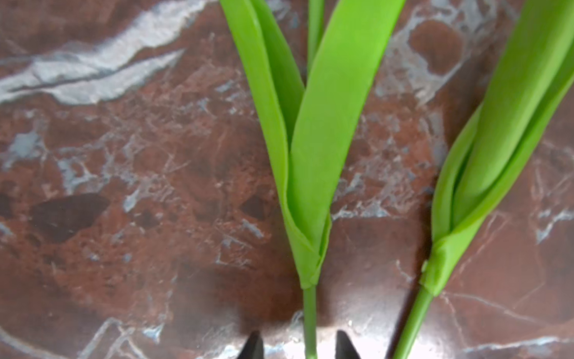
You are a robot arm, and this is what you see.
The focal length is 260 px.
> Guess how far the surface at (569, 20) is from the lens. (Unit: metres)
0.067 metres.
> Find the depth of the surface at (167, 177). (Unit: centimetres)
9.5 centimetres.
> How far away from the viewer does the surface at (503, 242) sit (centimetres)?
9.8 centimetres.
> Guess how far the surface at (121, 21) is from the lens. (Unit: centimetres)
9.1 centimetres.
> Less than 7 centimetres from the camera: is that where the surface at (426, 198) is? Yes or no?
No.
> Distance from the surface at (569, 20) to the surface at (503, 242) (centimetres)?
7.1 centimetres.
